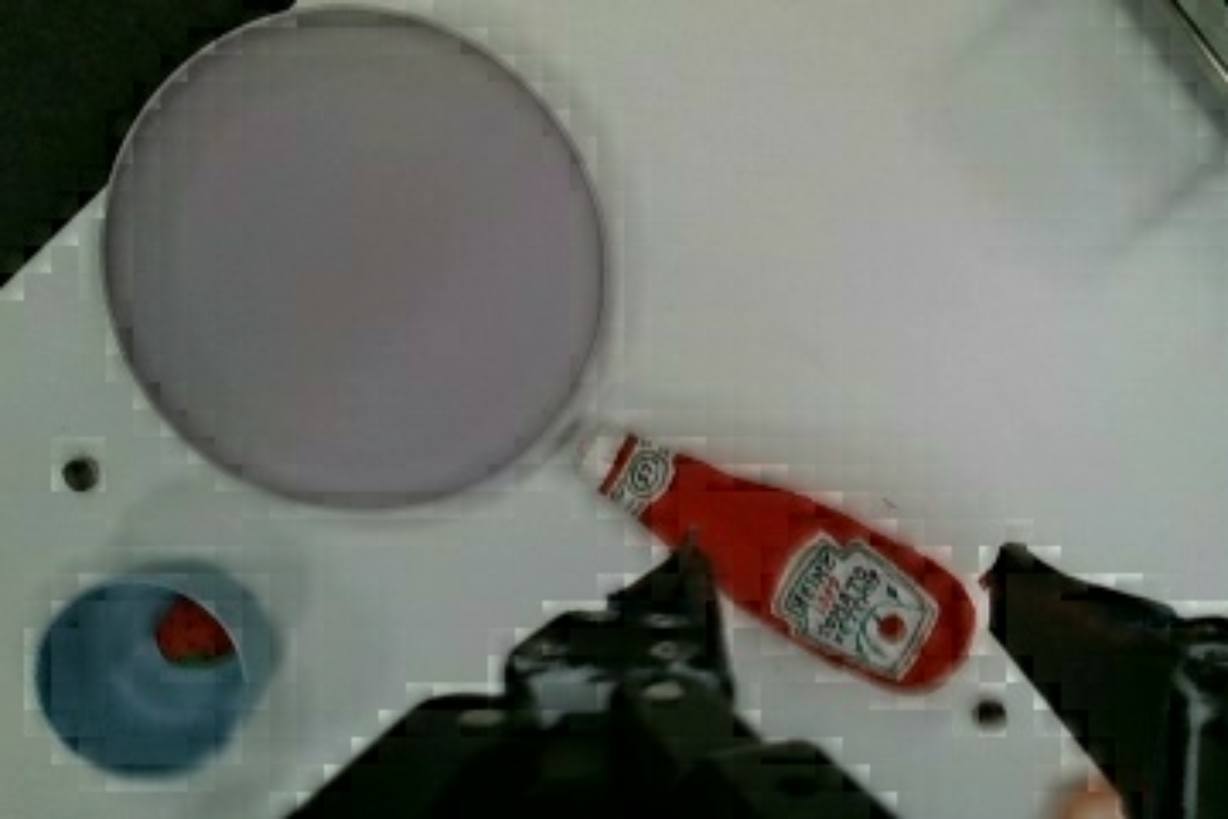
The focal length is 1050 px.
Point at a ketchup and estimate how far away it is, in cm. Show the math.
Position in the image: (827, 578)
Endpoints: (584, 462), (962, 651)
Span in pixels = sqrt((962 - 584)**2 + (651 - 462)**2) = 423 px
Actual span ~ 20.5 cm
Distance = focal length * actual span / span in pixels = 1050 * 20.5 / 423 = 50.9 cm
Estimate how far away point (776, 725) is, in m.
0.538
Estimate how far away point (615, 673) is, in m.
0.115
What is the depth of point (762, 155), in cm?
55.4
